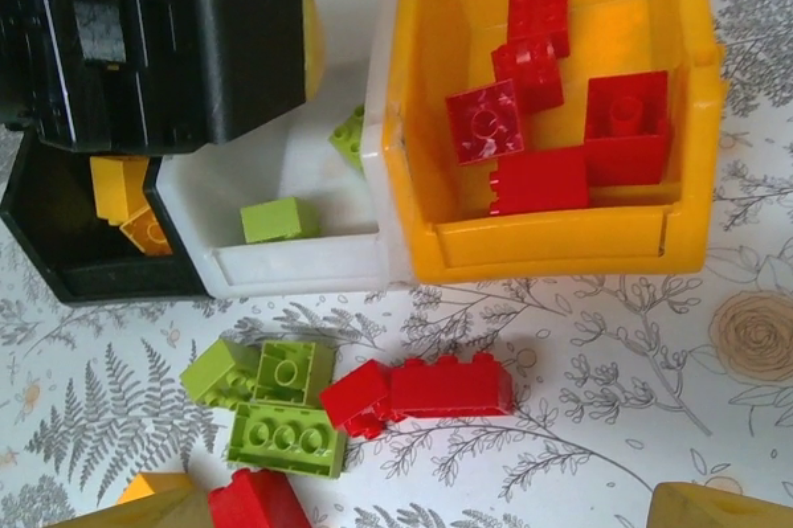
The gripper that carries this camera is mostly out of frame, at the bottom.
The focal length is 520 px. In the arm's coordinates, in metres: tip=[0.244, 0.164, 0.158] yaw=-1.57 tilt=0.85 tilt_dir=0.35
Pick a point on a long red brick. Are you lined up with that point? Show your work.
Long red brick: pixel (446, 388)
Going straight down, the gripper lands at: (550, 503)
Error right in the picture ~ -0.034 m
Error up in the picture ~ 0.047 m
Picture right, in the arm's axes = (cos(yaw), sin(yaw)) = (cos(-1.57), sin(-1.57)) = (0.001, -1.000)
Picture up, in the arm's axes = (-sin(yaw), cos(yaw)) = (1.000, 0.001)
Move = error right * picture right + error up * picture up = -0.034 * (0.001, -1.000) + 0.047 * (1.000, 0.001) = (0.047, 0.034) m
Target = tip + move = (0.244, 0.164) + (0.047, 0.034) = (0.291, 0.198) m
Length of the move = sqrt(0.047**2 + 0.034**2) = 0.058 m
Lined up (within 0.02 m)? 0.058 >= 0.02, so no
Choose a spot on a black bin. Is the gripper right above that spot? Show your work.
Black bin: pixel (76, 248)
Going straight down, the gripper lands at: (550, 503)
Error right in the picture ~ -0.273 m
Error up in the picture ~ 0.155 m
Picture right, in the arm's axes = (cos(yaw), sin(yaw)) = (cos(-1.57), sin(-1.57)) = (0.001, -1.000)
Picture up, in the arm's axes = (-sin(yaw), cos(yaw)) = (1.000, 0.001)
Move = error right * picture right + error up * picture up = -0.273 * (0.001, -1.000) + 0.155 * (1.000, 0.001) = (0.155, 0.273) m
Target = tip + move = (0.244, 0.164) + (0.155, 0.273) = (0.399, 0.437) m
Length of the move = sqrt(0.155**2 + 0.273**2) = 0.314 m
Lined up (within 0.02 m)? 0.314 >= 0.02, so no
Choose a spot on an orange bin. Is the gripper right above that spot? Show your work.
Orange bin: pixel (554, 241)
Going straight down, the gripper lands at: (550, 503)
Error right in the picture ~ 0.017 m
Error up in the picture ~ 0.102 m
Picture right, in the arm's axes = (cos(yaw), sin(yaw)) = (cos(-1.57), sin(-1.57)) = (0.001, -1.000)
Picture up, in the arm's axes = (-sin(yaw), cos(yaw)) = (1.000, 0.001)
Move = error right * picture right + error up * picture up = 0.017 * (0.001, -1.000) + 0.102 * (1.000, 0.001) = (0.102, -0.017) m
Target = tip + move = (0.244, 0.164) + (0.102, -0.017) = (0.346, 0.147) m
Length of the move = sqrt(0.102**2 + (-0.017)**2) = 0.103 m
Lined up (within 0.02 m)? 0.103 >= 0.02, so no
